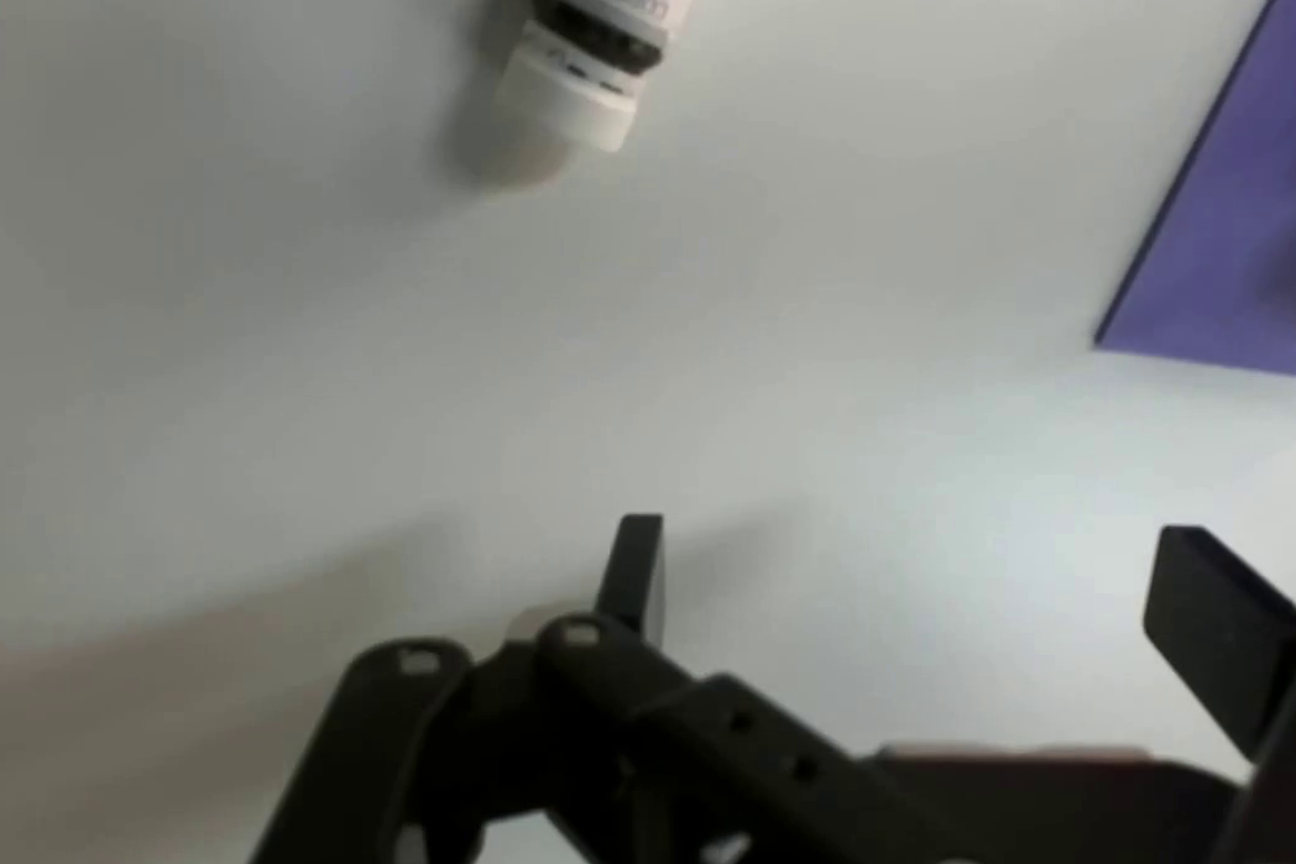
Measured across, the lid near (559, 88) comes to 1.3 cm.
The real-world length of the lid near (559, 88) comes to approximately 2.1 cm.
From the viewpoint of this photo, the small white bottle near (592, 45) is 14.0 cm away.
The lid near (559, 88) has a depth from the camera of 14.3 cm.
